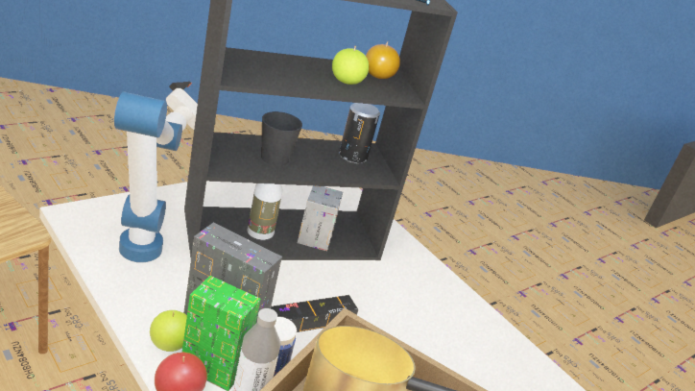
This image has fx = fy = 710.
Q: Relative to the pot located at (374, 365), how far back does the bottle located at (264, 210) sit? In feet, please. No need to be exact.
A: 1 ft
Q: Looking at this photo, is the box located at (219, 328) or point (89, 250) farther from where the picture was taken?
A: point (89, 250)
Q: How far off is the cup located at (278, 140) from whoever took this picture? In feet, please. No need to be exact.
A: 5 ft
